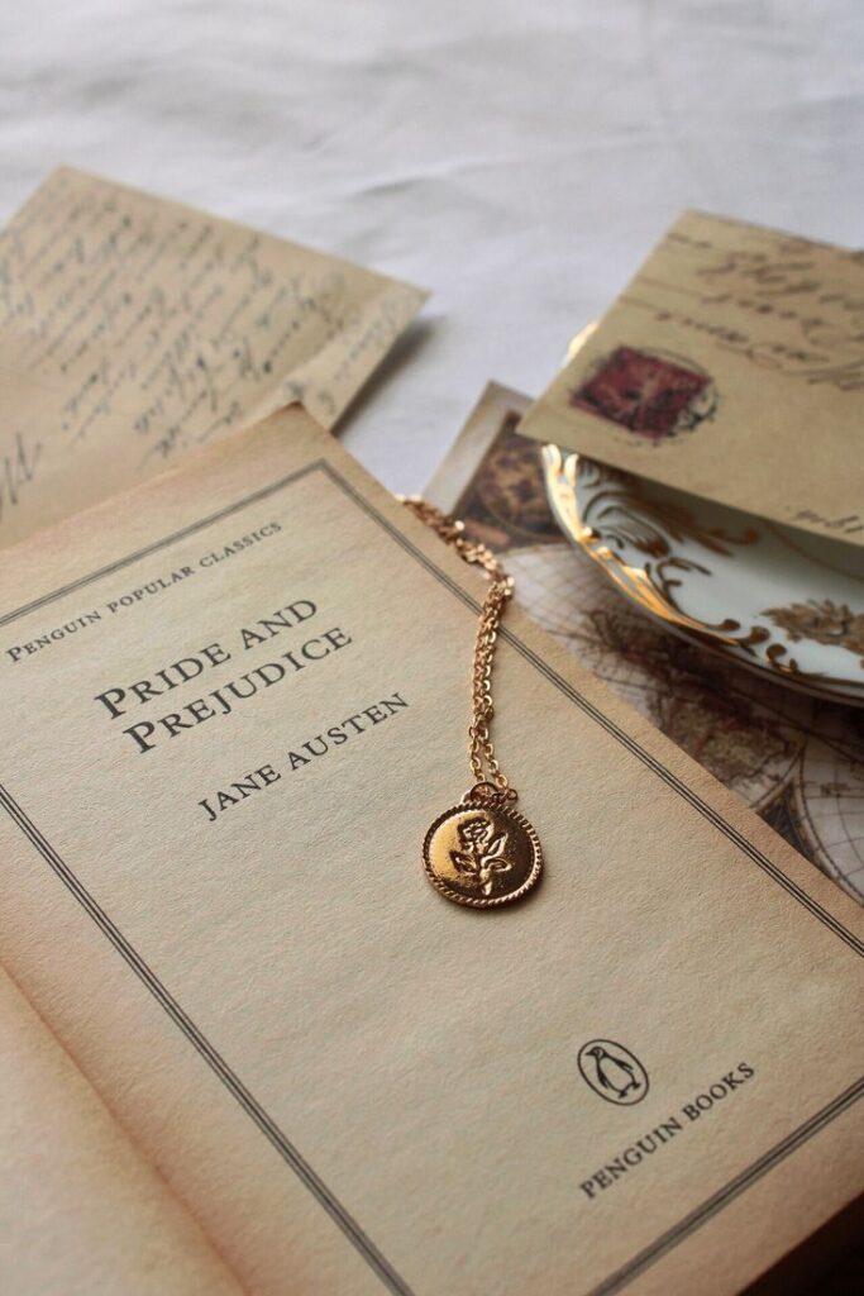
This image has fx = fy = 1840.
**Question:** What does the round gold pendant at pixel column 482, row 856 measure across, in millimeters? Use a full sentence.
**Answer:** A gripper closing on the round gold pendant at pixel column 482, row 856 needs an opening of about 20 millimeters.

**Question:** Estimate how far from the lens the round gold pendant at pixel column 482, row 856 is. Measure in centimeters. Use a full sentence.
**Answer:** From where the picture was taken, the round gold pendant at pixel column 482, row 856 is about 30.7 centimeters away.

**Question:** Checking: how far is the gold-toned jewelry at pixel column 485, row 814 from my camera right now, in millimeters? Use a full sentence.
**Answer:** The gold-toned jewelry at pixel column 485, row 814 lies at roughly 314 millimeters from the camera.

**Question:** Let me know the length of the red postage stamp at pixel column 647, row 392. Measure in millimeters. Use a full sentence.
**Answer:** Measured end to end, the red postage stamp at pixel column 647, row 392 is approximately 28 millimeters.

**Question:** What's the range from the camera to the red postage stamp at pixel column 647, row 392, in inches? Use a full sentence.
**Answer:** The z-distance from the camera to the red postage stamp at pixel column 647, row 392 is 14.9 inches.

